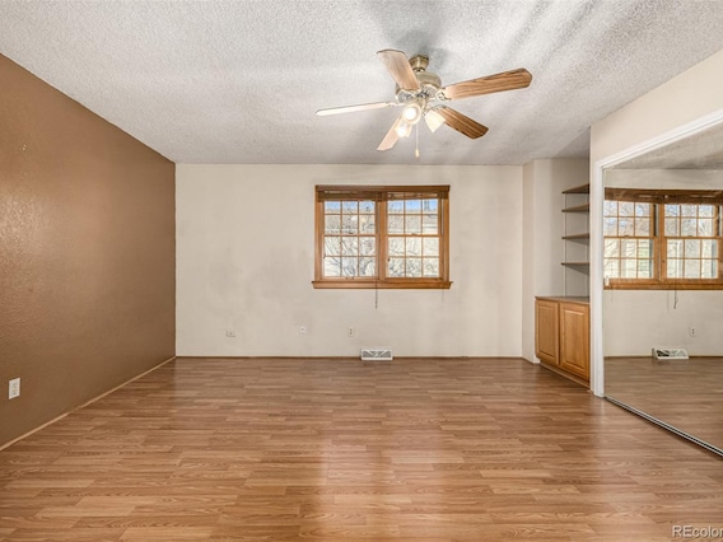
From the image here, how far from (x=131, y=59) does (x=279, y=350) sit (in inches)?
151

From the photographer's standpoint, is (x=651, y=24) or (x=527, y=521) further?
(x=651, y=24)

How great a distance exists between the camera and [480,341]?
570 cm

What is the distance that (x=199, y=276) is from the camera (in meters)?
5.57

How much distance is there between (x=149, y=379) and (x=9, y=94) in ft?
9.69

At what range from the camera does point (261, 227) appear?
560cm

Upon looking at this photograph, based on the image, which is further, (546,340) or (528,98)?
(546,340)

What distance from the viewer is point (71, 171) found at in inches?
134

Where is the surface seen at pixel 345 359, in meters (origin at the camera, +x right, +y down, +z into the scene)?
(-0.22, 1.19, 5.53)

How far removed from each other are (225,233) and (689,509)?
5202 millimetres

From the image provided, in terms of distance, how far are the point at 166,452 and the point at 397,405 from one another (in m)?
1.91

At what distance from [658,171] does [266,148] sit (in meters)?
3.82

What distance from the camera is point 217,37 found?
2.47m

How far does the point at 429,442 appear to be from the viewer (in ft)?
9.53

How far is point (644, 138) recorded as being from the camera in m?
3.45

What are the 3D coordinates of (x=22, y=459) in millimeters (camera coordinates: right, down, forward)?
(-2147, 1196, 2537)

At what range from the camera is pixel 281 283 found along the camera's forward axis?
5.60 m

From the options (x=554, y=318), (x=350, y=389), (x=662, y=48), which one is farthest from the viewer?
(x=554, y=318)

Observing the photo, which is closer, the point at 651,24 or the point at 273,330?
the point at 651,24

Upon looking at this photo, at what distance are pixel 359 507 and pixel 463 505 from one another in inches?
21.1

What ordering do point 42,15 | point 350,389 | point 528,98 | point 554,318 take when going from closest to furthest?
1. point 42,15
2. point 528,98
3. point 350,389
4. point 554,318

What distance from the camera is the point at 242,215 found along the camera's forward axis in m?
5.59

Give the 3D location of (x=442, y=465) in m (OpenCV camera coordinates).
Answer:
(0.49, 1.20, 2.57)
